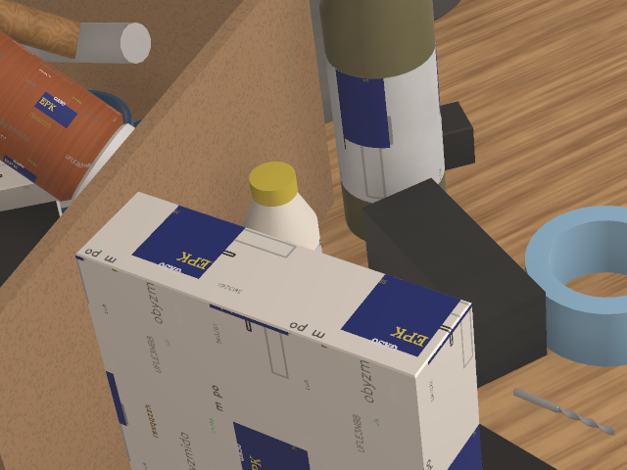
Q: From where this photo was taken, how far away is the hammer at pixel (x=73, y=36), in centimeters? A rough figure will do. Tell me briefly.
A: Around 115 cm.
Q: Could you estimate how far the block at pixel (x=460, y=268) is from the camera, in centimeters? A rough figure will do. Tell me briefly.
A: It's roughly 114 cm from the lens.
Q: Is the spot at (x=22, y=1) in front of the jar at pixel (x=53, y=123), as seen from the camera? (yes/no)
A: no
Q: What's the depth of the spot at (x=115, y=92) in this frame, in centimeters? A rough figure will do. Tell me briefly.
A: Roughly 131 cm from the viewpoint.
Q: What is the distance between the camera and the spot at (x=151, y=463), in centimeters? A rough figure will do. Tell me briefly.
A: Its depth is about 95 cm.
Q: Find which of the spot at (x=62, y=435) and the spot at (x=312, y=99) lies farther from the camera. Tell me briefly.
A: The more distant is the spot at (x=312, y=99).
